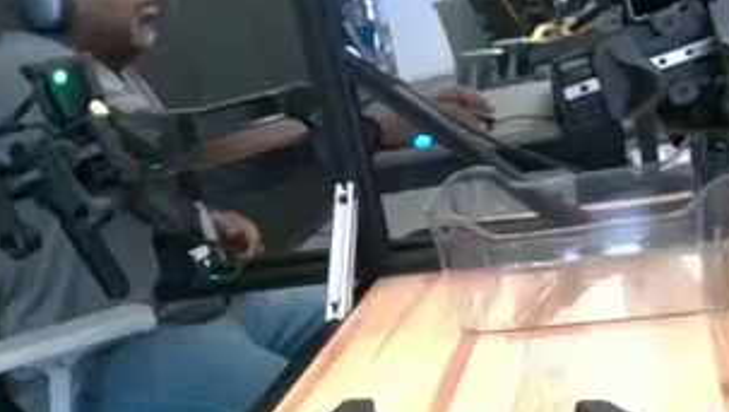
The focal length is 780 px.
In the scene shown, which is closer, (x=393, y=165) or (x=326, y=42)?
(x=326, y=42)

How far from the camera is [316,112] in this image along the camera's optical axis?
2.703ft

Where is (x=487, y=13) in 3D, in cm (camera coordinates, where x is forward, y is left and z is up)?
(419.7, -64.6, 98.9)

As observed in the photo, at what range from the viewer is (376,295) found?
0.79 meters

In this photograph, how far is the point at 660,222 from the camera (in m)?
0.56

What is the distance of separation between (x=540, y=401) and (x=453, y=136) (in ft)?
1.11

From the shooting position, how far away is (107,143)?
871mm

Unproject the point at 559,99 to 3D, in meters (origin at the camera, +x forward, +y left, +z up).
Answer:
(0.619, -0.153, 0.082)

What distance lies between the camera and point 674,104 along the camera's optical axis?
23.85 inches

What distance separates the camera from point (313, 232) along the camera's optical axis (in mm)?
957

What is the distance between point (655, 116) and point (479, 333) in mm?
226

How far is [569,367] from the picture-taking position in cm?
54.7

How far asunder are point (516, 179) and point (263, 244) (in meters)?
0.35

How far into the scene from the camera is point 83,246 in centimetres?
85.7

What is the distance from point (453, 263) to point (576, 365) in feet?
0.43

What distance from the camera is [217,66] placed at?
2745 millimetres

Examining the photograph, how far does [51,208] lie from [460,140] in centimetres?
43.3

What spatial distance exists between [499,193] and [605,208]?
10.1 cm

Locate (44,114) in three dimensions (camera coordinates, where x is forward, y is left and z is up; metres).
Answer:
(0.874, 0.339, 0.095)
